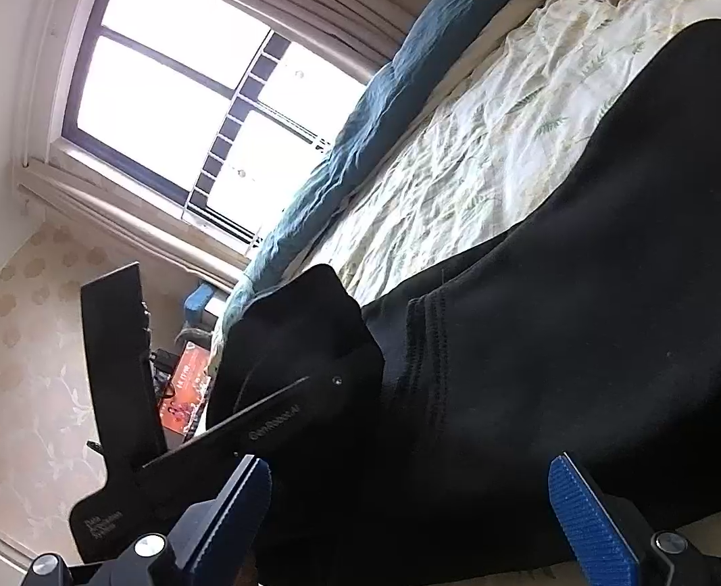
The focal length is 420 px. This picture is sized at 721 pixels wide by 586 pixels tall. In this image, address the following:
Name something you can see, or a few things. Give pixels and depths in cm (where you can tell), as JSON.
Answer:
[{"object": "black pants", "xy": [678, 274], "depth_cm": 9.4}, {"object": "window", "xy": [190, 86]}]

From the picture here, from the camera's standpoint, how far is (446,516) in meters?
0.15

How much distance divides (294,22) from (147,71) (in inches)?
40.40

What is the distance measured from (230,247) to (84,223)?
121.4cm

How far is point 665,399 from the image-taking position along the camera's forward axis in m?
0.08

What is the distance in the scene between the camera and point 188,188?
228.5cm

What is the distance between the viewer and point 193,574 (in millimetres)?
61

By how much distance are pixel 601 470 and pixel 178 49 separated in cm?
230.3

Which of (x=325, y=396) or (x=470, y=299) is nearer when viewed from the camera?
(x=325, y=396)

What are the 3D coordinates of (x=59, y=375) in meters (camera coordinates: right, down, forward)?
(-1.828, 0.407, 1.973)

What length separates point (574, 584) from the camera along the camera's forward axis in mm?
100

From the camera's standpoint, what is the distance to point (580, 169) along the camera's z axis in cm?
16.1

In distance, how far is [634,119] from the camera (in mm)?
127

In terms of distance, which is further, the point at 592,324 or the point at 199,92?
the point at 199,92

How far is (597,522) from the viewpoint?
0.07 m

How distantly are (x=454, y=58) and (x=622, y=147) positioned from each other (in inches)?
26.96

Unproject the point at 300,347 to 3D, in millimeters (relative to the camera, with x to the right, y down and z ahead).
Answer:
(-33, 29, 222)
